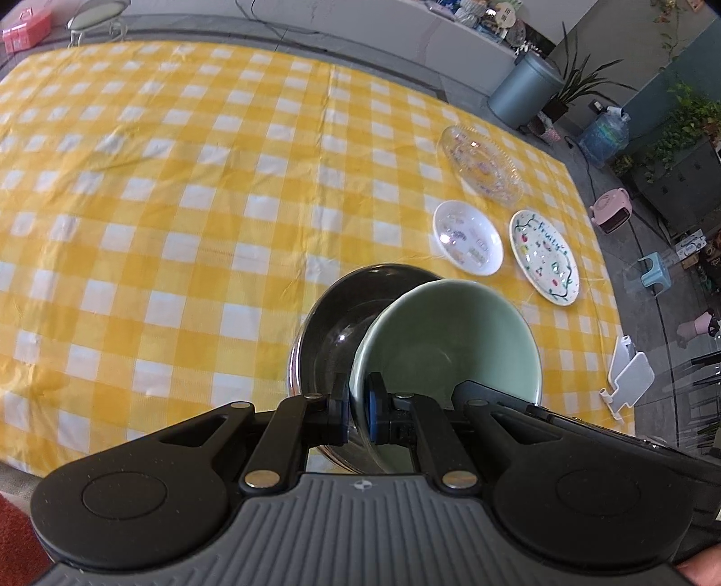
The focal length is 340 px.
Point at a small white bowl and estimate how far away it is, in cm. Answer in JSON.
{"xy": [469, 244], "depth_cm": 36.5}
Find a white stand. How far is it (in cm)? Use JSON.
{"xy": [629, 379], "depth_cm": 35.9}
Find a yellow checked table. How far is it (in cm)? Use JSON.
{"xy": [180, 226], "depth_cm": 25.5}
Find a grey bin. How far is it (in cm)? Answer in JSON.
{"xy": [525, 90], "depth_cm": 124.6}
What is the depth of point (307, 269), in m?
0.284
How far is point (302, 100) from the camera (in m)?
0.367
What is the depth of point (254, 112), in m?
0.333
